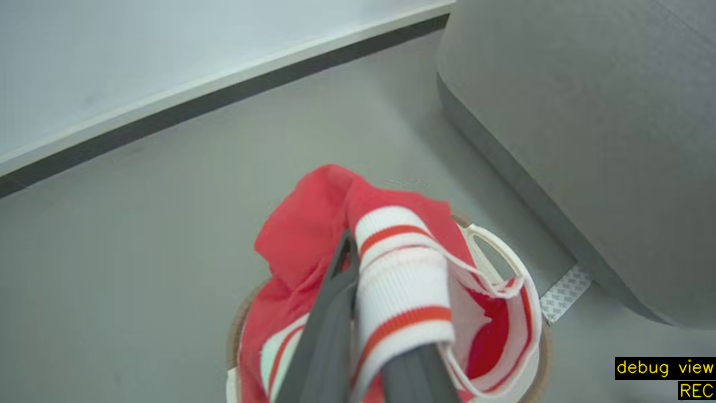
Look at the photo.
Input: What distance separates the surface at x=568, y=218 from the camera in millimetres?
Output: The distance between the lens and the surface at x=568, y=218 is 406 mm.
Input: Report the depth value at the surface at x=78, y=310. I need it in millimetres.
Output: Measured from the camera, the surface at x=78, y=310 is 373 mm away.
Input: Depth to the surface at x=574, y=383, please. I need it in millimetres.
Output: From where the picture was taken, the surface at x=574, y=383 is about 401 mm away.
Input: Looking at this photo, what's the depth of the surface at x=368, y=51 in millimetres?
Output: The range from the camera to the surface at x=368, y=51 is 612 mm.
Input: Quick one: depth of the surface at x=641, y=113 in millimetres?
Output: From the lens, the surface at x=641, y=113 is about 267 mm away.
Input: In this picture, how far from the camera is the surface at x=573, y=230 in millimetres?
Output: The camera's distance to the surface at x=573, y=230 comes out to 410 mm.
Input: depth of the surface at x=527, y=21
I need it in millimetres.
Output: From the viewpoint of this photo, the surface at x=527, y=21 is 315 mm away.
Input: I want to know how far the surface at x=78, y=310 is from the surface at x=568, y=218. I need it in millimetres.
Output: The estimated distance from the surface at x=568, y=218 to the surface at x=78, y=310 is 737 mm.
